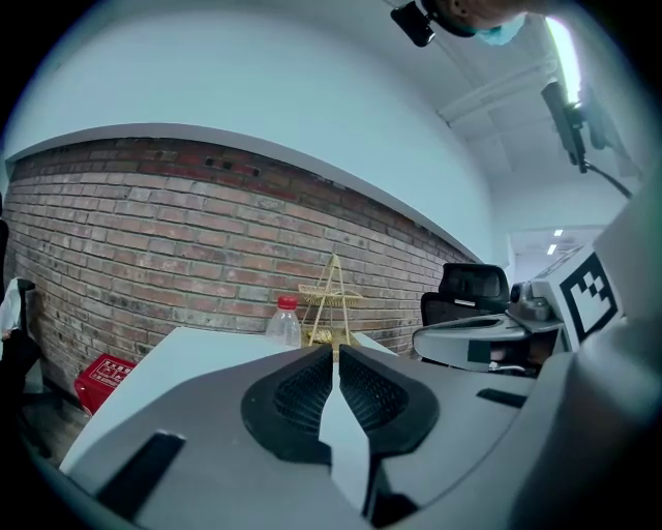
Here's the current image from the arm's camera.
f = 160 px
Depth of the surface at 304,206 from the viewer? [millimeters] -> 619
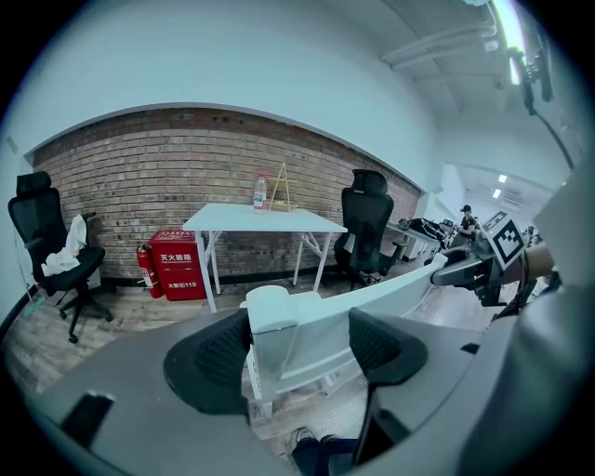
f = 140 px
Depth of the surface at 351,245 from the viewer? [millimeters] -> 1145
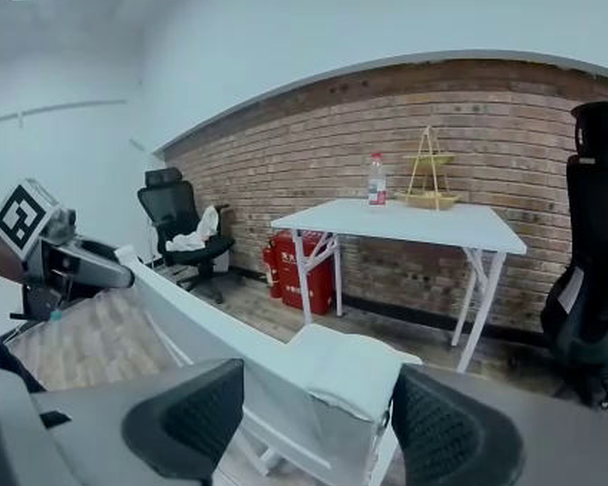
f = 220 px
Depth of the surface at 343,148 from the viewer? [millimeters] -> 1157
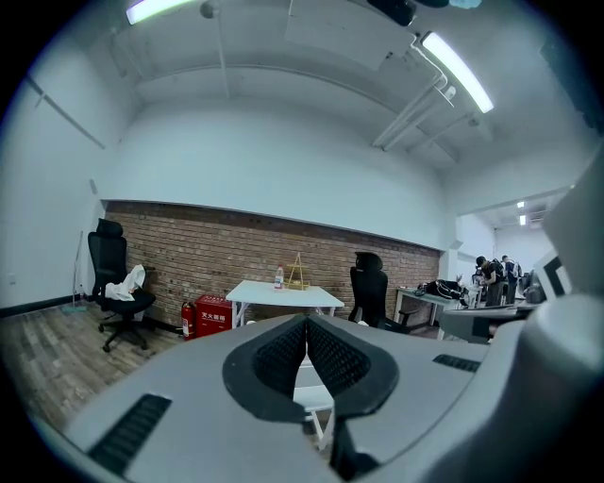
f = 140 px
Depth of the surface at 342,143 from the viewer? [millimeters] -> 1587
